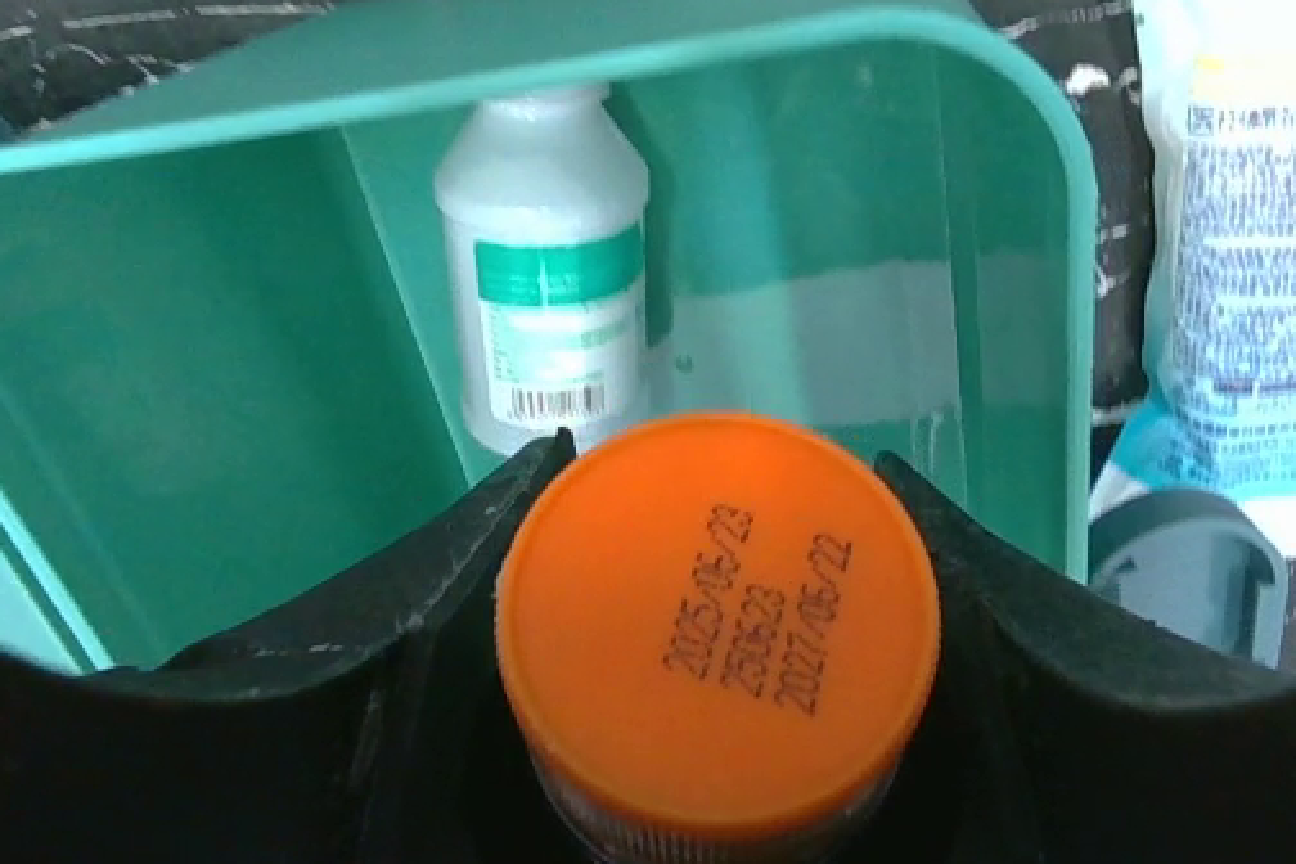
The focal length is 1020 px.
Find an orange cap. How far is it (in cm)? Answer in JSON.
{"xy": [718, 605], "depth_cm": 7.0}
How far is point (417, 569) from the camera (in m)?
0.097
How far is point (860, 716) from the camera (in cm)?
6.6
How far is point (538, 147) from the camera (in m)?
0.199
